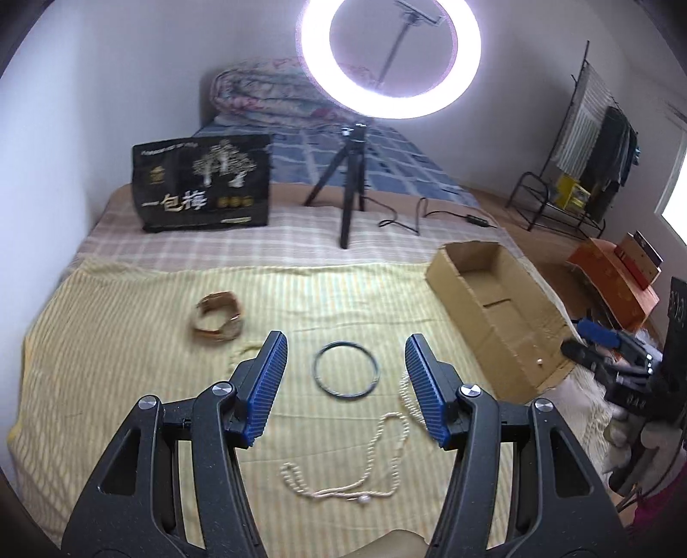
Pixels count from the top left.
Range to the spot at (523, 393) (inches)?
9.0 inches
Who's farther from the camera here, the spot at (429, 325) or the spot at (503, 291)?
the spot at (503, 291)
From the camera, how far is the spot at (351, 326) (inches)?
12.4 inches
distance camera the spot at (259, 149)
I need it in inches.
14.2 inches
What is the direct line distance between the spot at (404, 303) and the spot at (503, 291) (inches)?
8.4 inches
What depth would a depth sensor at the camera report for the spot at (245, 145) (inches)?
13.7 inches
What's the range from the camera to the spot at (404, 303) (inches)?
14.2 inches
